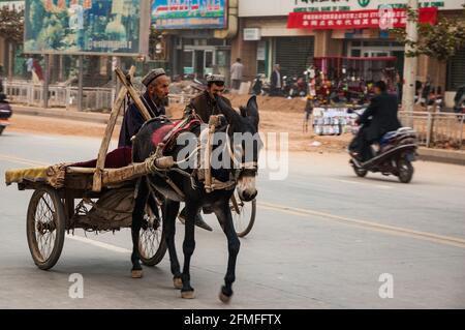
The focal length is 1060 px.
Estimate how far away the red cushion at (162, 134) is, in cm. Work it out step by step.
Endpoints: (173, 122), (154, 146)
Actual size ≈ 25.5 cm
Size in the image = sqrt((173 - 154)^2 + (146 - 122)^2) = 31 px
Depth = focal length * actual size / size in the image = 1060 * 25.5 / 31 = 871.9 cm
